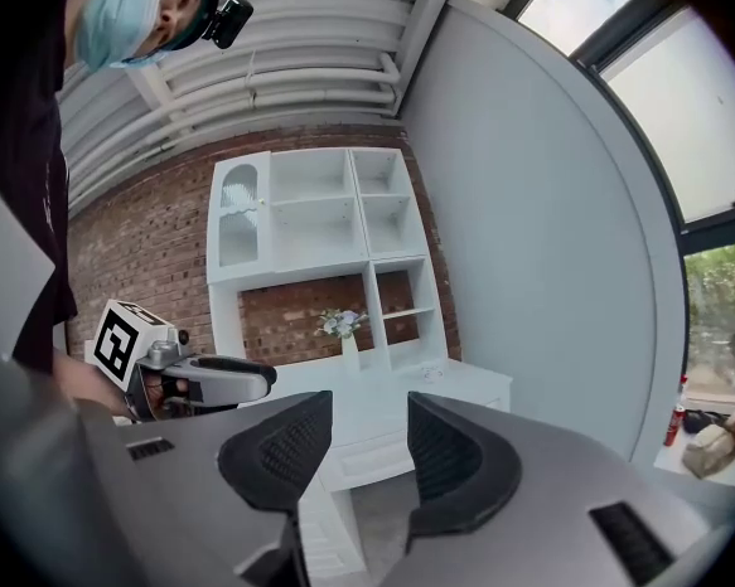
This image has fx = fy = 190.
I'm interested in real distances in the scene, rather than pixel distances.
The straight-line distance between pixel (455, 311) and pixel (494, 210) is 68.8 cm.
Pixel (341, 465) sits 40.0 cm from the camera.
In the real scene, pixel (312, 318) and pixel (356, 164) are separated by 93.5 cm, point to point.
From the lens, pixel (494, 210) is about 78.0 cm away.
